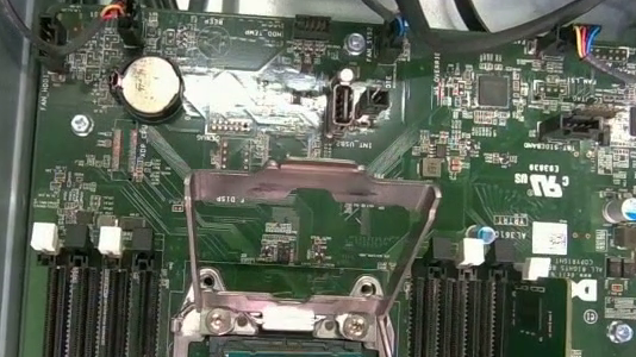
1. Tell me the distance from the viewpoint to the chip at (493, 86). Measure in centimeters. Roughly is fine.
17 cm or so.
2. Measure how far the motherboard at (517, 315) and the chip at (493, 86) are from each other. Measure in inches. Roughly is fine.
Estimated: 3 in.
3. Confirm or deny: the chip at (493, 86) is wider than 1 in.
no
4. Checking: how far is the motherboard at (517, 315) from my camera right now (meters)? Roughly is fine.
About 0.16 m.
